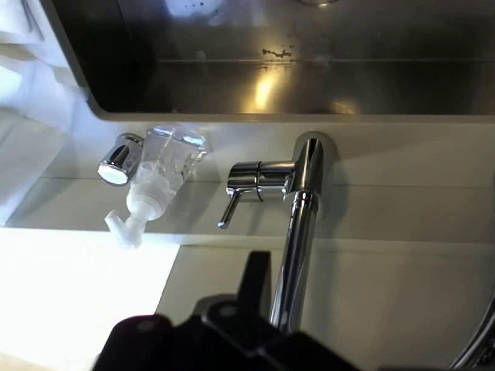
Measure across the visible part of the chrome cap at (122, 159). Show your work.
Actual size ≈ 7.4 cm
Opposite edges: (107, 183), (137, 136)
Apparent size = sqrt((137 - 107)^2 + (183 - 136)^2) = 56 px
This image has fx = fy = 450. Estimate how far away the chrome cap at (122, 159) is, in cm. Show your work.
Depth = focal length * actual size / apparent size = 450 * 7.4 / 56 = 59.5 cm
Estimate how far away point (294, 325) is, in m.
0.396
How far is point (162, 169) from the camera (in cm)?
52.7
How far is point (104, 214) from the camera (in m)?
0.603
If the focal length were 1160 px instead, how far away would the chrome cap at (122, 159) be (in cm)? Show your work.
Depth = focal length * actual size / apparent size = 1160 * 7.4 / 56 = 153.3 cm
